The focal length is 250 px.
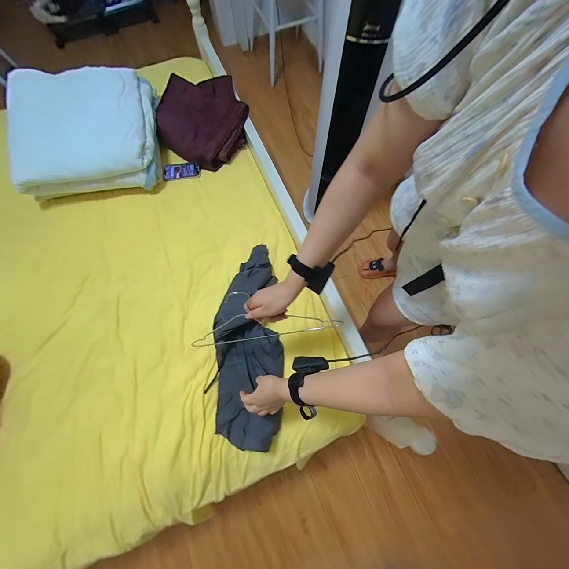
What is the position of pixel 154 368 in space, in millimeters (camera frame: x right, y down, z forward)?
(-391, 252, 755)

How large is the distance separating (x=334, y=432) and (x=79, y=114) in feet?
5.245

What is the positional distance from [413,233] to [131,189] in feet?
3.354

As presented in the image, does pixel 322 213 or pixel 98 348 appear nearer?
pixel 322 213

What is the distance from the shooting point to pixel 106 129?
121.4cm

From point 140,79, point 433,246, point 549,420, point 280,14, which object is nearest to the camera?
point 549,420

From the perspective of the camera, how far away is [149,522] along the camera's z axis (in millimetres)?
689

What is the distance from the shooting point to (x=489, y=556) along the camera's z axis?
1.314 metres

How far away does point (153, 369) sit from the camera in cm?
75.3

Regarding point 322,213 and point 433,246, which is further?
point 433,246

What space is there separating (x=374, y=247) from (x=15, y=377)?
1611 millimetres

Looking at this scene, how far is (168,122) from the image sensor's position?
1009 millimetres

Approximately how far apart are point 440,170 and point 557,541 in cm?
219.6

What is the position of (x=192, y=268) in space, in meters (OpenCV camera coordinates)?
(-0.325, -0.058, 0.891)

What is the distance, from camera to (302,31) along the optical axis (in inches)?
78.48

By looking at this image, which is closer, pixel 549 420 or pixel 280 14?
pixel 549 420

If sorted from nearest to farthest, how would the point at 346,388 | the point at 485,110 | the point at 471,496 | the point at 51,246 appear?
the point at 485,110 → the point at 346,388 → the point at 51,246 → the point at 471,496

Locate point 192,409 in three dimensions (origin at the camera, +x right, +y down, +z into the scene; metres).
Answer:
(-0.267, 0.361, 0.728)

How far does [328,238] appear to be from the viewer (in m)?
0.427

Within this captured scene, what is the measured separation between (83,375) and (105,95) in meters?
1.108

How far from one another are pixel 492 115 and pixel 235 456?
2.824 ft

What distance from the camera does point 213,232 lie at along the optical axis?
92.9 centimetres

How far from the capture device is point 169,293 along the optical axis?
2.808 feet
